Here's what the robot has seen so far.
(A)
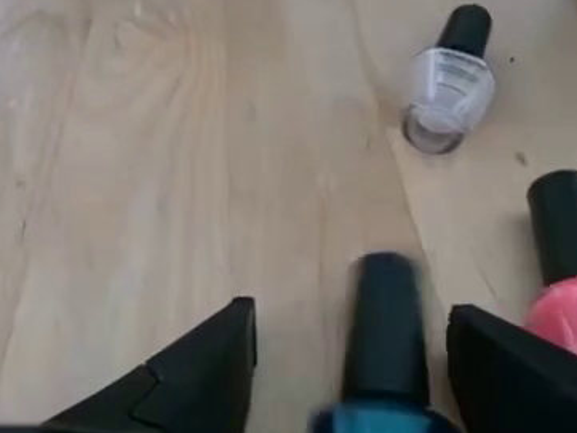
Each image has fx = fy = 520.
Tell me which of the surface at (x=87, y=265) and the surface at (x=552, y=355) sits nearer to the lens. surface at (x=552, y=355)
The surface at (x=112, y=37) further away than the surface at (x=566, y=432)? Yep
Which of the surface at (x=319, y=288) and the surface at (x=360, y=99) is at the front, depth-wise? surface at (x=319, y=288)
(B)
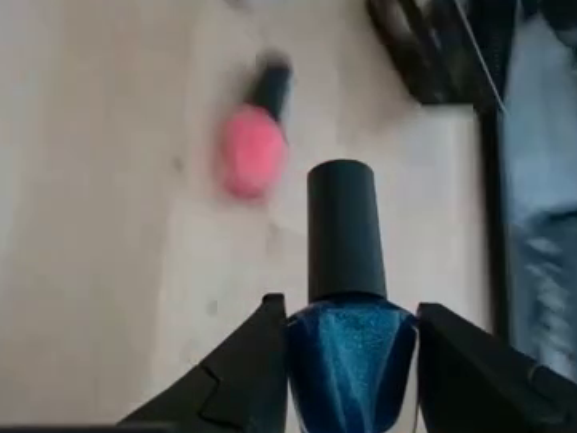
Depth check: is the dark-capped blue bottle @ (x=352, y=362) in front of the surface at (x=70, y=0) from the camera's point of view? Yep
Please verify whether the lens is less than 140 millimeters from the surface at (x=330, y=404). Yep
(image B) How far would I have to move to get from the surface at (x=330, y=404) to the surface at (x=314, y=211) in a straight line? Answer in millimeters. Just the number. 41
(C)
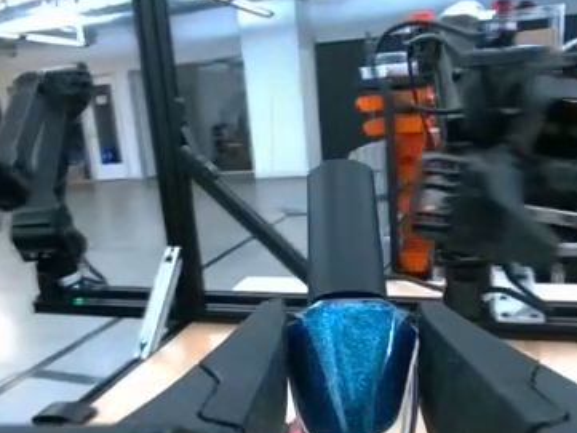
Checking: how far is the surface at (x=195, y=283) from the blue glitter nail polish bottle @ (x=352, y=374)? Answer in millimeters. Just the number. 628
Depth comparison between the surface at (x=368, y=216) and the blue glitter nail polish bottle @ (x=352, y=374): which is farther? surface at (x=368, y=216)
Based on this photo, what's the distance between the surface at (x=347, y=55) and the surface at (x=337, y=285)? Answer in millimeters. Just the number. 4947
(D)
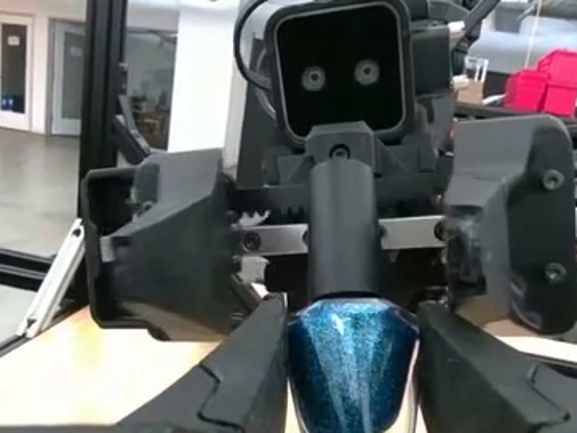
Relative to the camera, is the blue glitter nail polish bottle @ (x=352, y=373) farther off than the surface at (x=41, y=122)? Nope
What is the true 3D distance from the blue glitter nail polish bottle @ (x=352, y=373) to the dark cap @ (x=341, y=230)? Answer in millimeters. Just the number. 31
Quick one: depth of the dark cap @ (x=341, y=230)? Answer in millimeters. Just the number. 108
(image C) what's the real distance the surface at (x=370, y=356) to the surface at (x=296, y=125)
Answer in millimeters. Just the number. 5123
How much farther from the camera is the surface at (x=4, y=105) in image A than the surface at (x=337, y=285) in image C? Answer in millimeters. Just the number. 52
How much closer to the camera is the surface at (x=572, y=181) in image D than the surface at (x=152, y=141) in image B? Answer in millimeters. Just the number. 42
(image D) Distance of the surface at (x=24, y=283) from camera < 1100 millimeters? Yep
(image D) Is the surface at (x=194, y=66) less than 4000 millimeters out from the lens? Nope
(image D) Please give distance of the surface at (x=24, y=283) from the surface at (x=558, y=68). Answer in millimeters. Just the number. 2048
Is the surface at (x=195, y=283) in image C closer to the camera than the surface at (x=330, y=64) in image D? Nope
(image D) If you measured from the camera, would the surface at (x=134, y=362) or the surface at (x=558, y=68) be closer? surface at (x=134, y=362)
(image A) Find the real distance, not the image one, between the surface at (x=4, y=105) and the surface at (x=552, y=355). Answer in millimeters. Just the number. 151
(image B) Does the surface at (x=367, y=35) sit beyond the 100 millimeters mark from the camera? Yep
